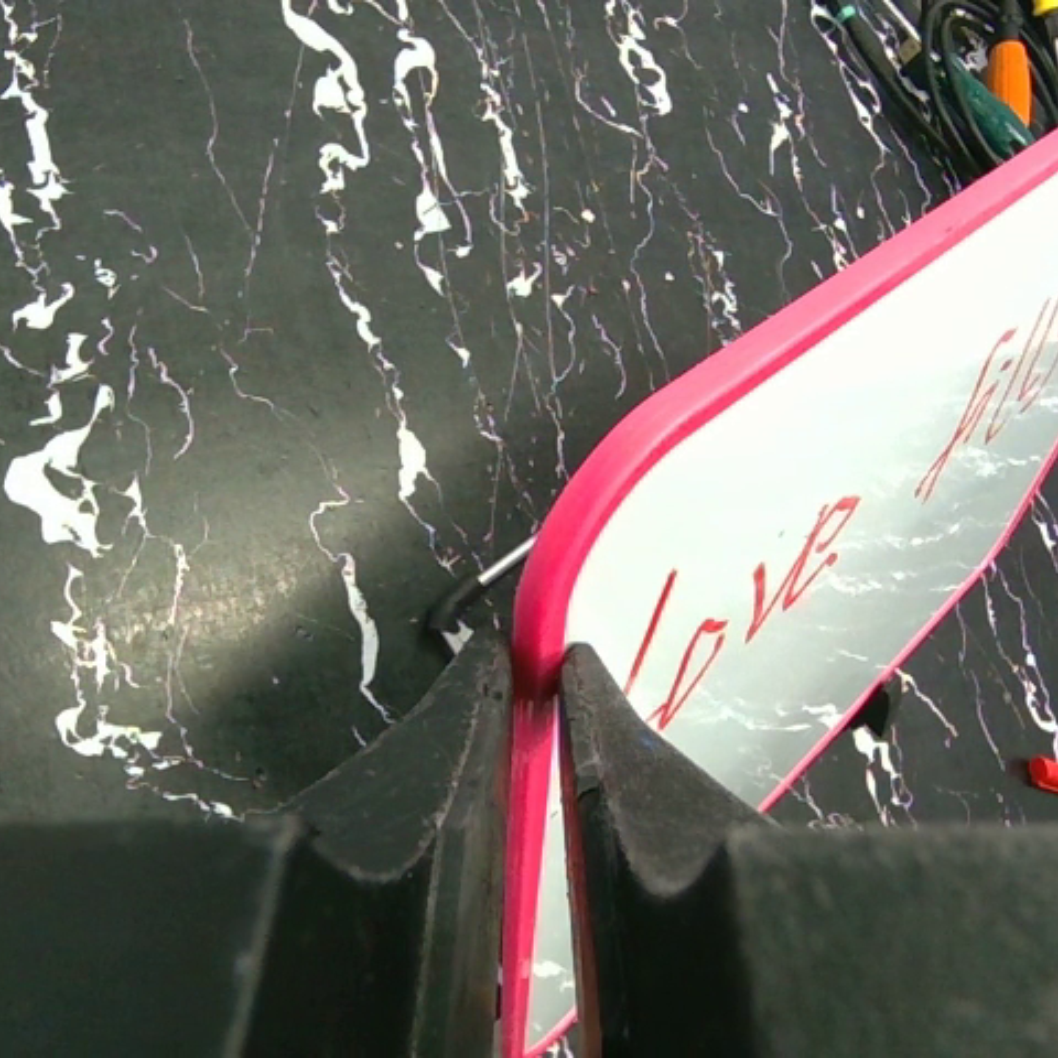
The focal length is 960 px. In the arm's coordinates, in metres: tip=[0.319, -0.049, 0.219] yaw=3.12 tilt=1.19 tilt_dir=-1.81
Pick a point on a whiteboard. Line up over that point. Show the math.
Whiteboard: pixel (787, 512)
Going straight down, the gripper lands at: (244, 725)
Offset right in the image ≈ 0.057 m
Offset up in the image ≈ 0.031 m
Image right, in the arm's axes = (cos(yaw), sin(yaw)) = (cos(3.12), sin(3.12)) = (-1.000, 0.022)
Image up, in the arm's axes = (-sin(yaw), cos(yaw)) = (-0.022, -1.000)
Move = offset right × image right + offset up × image up = 0.057 × (-1.000, 0.022) + 0.031 × (-0.022, -1.000) = (-0.058, -0.030) m
New position = tip + move = (0.319, -0.049) + (-0.058, -0.030) = (0.261, -0.079) m
Length of the move = √((-0.058)² + (-0.030)²) = 0.065 m
Already lined up (within 0.02 m)? 0.065 ≥ 0.02, so no
